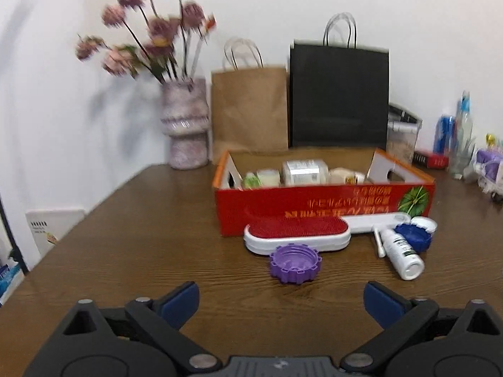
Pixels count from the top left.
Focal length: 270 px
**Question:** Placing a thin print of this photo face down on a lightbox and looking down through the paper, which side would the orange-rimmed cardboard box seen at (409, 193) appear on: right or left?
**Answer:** left

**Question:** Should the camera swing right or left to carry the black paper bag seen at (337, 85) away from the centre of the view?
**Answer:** left

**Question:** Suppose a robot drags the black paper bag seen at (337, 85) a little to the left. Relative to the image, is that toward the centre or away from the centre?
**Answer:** toward the centre

